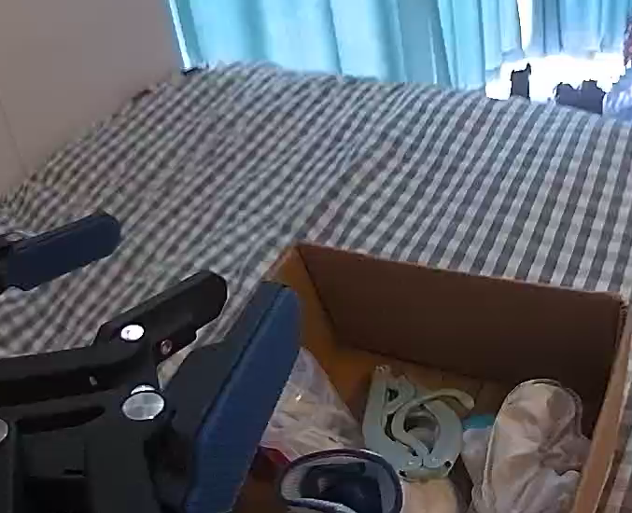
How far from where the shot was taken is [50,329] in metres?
0.55

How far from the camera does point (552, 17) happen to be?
2.02m

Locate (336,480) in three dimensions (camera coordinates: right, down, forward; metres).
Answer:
(0.004, 0.102, 0.249)

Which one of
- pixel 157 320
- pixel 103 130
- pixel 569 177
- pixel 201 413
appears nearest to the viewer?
pixel 201 413

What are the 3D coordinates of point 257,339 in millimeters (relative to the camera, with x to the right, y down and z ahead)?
(-12, 17, 117)

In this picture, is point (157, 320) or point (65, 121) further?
point (65, 121)

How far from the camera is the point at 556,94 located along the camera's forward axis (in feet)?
6.42

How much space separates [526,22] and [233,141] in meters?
1.85

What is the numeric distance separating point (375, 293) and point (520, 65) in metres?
2.06

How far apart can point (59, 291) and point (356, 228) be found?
0.33 metres

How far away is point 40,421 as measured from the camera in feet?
0.43

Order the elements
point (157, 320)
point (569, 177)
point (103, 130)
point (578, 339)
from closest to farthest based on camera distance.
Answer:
point (157, 320)
point (578, 339)
point (569, 177)
point (103, 130)

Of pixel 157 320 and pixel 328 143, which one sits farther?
pixel 328 143

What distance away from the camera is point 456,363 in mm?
387

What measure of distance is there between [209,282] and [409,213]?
1.143ft

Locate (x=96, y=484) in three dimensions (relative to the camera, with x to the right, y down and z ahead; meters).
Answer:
(-0.036, 0.036, 0.081)

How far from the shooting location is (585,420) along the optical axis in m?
0.33

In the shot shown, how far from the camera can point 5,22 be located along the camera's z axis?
26.21 inches

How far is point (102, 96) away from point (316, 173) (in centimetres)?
42.3

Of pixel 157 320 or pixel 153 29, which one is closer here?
pixel 157 320

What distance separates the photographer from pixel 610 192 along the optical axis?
0.46m

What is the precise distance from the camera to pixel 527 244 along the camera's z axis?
17.77 inches

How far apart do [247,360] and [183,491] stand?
3.2 cm
